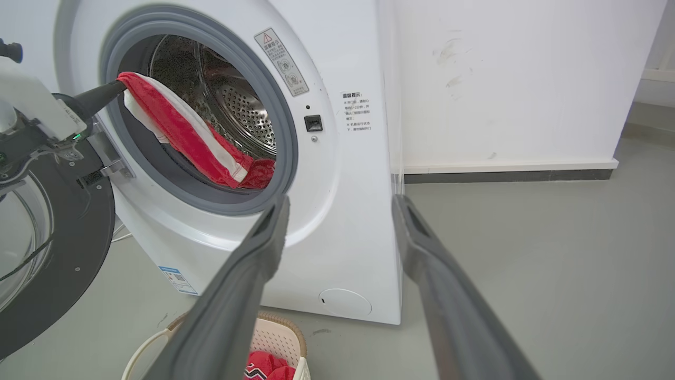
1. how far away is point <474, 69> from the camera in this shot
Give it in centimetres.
About 77.7 centimetres.
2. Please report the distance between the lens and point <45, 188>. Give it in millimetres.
About 399 millimetres.
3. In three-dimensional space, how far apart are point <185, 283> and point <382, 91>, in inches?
My estimate is 27.7 inches.
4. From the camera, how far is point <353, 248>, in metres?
Its depth is about 0.445 metres.
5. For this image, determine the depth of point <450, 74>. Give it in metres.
Point <450, 74> sits about 0.802 metres away.
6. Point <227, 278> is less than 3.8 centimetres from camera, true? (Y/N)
N
